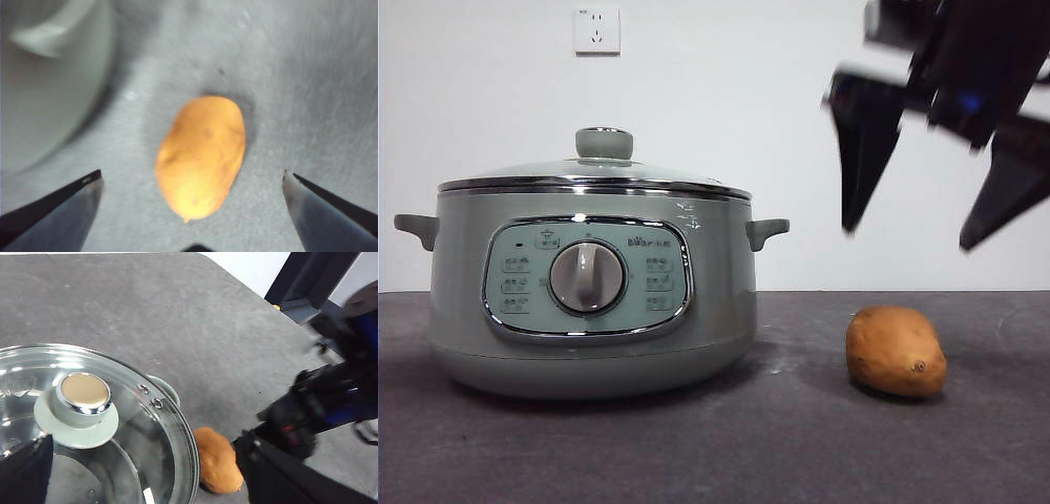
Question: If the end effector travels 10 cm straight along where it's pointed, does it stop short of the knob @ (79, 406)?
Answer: Yes.

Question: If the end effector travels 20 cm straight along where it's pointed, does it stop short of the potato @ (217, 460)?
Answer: Yes.

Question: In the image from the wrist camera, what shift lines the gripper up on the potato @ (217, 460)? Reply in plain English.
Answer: About 9.3 cm right and 20.7 cm down.

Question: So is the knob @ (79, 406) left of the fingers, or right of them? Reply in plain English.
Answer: Left.

